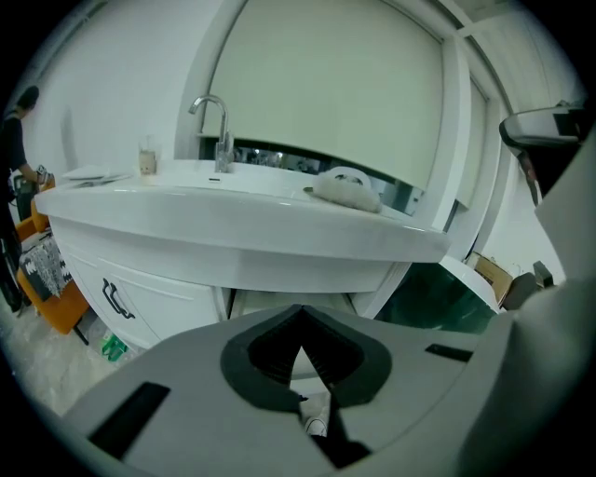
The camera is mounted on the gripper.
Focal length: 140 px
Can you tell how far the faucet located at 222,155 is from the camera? The faucet located at 222,155 sits about 0.386 m away.
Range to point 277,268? 0.185 m or so.
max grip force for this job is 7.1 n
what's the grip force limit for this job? the grip force limit is 7.1 n.
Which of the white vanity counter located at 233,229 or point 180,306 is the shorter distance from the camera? The white vanity counter located at 233,229 is closer to the camera.
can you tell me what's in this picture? it's a fisheye view over a gripper facing a white sink counter with a chrome faucet, a clear cup and a fluffy white item on top, with a person standing by an orange chair off to the left.
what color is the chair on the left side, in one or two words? orange
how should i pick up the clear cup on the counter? grip it gently around the sides and keep it upright in case there's something in it.
